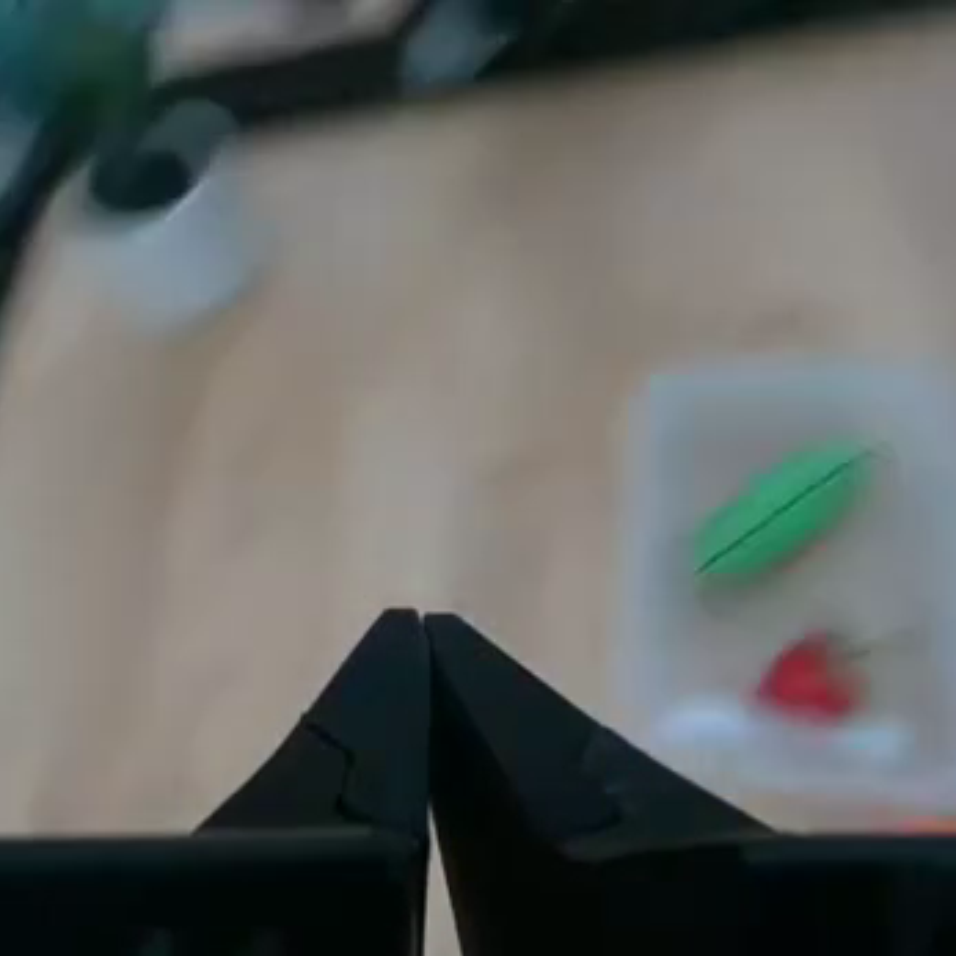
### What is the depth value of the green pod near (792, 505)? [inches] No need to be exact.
I'd estimate 14 in.

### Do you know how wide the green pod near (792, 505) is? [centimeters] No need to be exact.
Something like 3 cm.

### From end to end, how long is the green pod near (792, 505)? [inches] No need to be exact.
I'd say 3 in.

